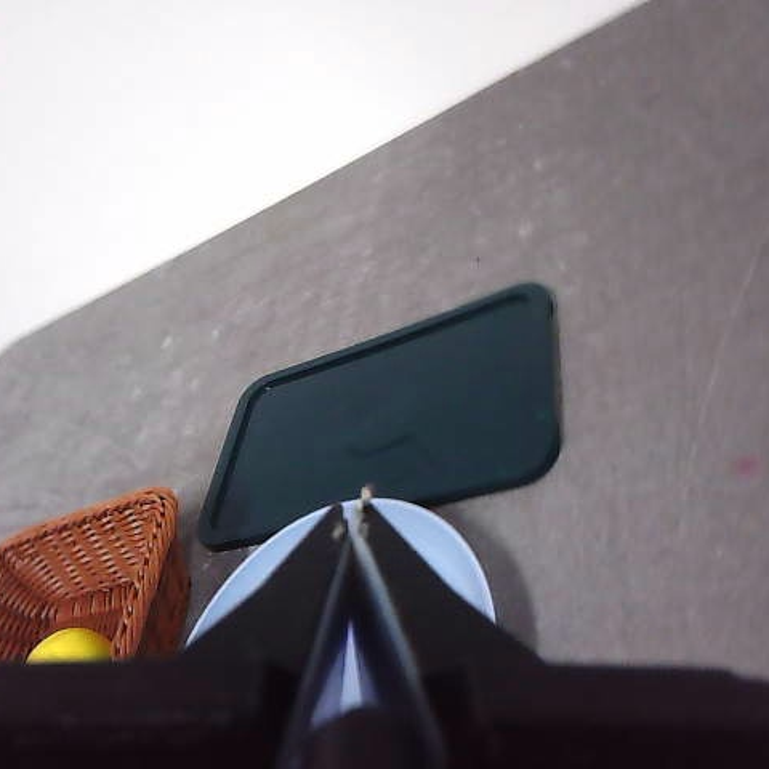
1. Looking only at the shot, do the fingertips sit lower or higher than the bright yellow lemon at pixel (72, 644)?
Higher.
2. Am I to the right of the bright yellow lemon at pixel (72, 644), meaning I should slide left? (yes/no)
Yes.
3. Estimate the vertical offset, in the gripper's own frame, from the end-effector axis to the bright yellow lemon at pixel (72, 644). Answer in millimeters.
238 millimeters down.
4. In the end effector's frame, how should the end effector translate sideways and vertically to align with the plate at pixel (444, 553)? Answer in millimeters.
47 millimeters right, 144 millimeters down.
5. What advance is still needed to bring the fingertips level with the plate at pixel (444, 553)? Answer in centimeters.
21.0 centimeters.
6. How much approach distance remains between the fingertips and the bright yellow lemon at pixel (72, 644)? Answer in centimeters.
25.2 centimeters.
